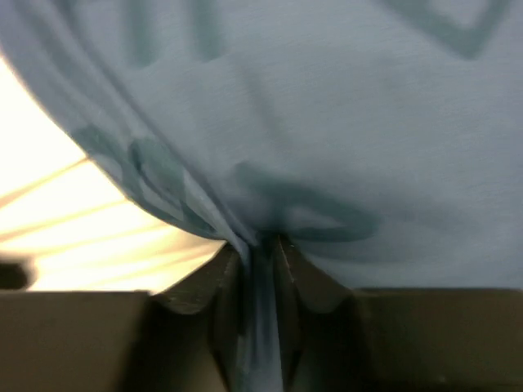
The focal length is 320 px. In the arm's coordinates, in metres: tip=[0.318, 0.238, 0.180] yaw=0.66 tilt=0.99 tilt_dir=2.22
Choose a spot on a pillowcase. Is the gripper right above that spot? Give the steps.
Pillowcase: at (343, 122)
Spot straight below the gripper: (253, 235)
Error right in the image ≈ 0.035 m
Error up in the image ≈ 0.043 m
Image right, in the arm's axes = (cos(yaw), sin(yaw)) = (cos(0.66), sin(0.66)) = (0.790, 0.613)
Image up, in the arm's axes = (-sin(yaw), cos(yaw)) = (-0.613, 0.790)
Move = error right × image right + error up × image up = 0.035 × (0.790, 0.613) + 0.043 × (-0.613, 0.790) = (0.001, 0.055) m
Target = tip + move = (0.318, 0.238) + (0.001, 0.055) = (0.319, 0.293) m
Length of the move = √(0.001² + 0.055²) = 0.055 m
Lined up (within 0.02 m)? 0.055 ≥ 0.02, so no
